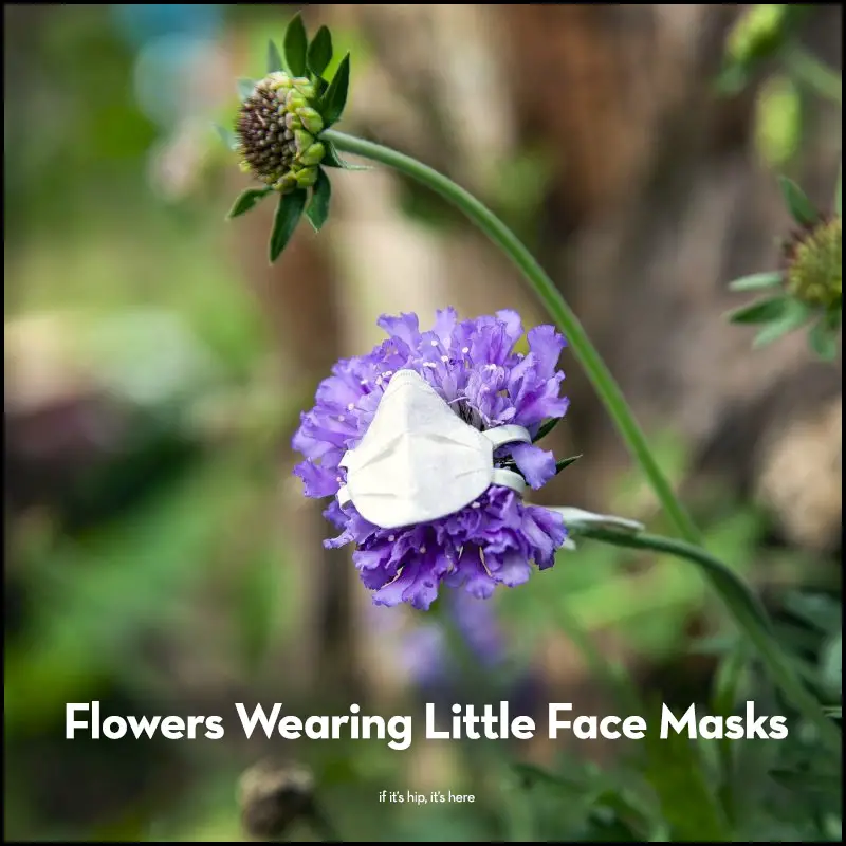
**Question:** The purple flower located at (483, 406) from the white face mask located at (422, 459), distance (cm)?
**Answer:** 1.6 cm

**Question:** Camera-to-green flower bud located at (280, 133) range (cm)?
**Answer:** 26.2 cm

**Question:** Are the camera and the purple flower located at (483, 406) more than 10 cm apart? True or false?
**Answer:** true

